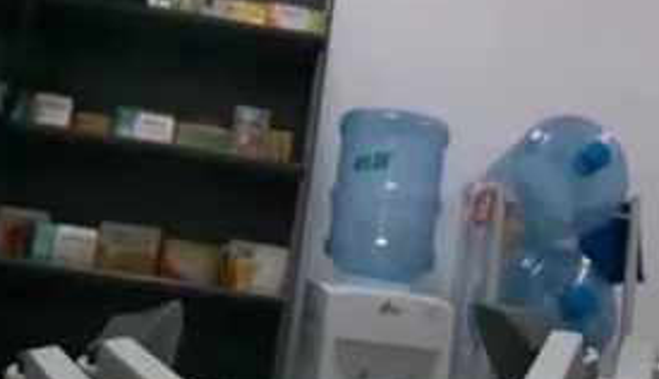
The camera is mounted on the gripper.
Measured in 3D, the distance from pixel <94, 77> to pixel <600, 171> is 50 in.
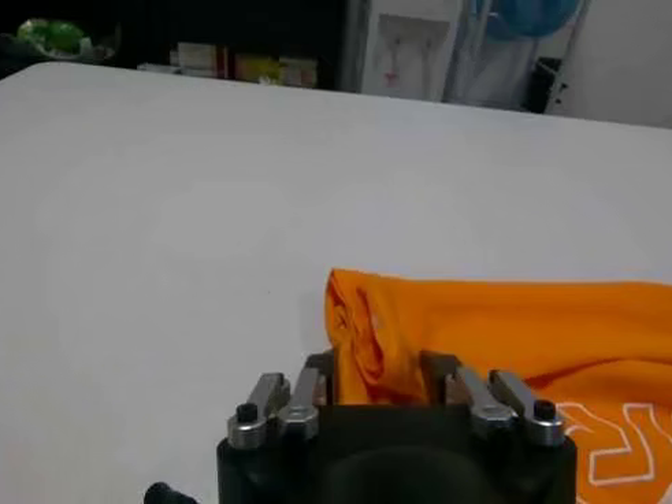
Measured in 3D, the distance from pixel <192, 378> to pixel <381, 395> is 4 in.
